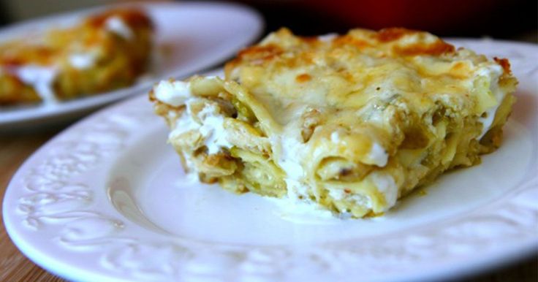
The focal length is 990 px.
Question: If you stretched a string from the baked casserole portion at (340, 116) straight to point (304, 147), how long would it be? [centimetres] Just the number.
Answer: 1.6

Question: I want to know how far the baked casserole portion at (340, 116) is from the camera. [centimetres] Just the number.
Answer: 31.8

Question: Find the depth of point (217, 235). [centimetres] Just the number.
Answer: 32.2

Question: What's the distance from my viewpoint to point (272, 233)? [centimetres] Just the number.
Answer: 31.7

Question: How far from point (272, 233) is point (217, 235)? [centimetres] Just the number.
Answer: 1.9

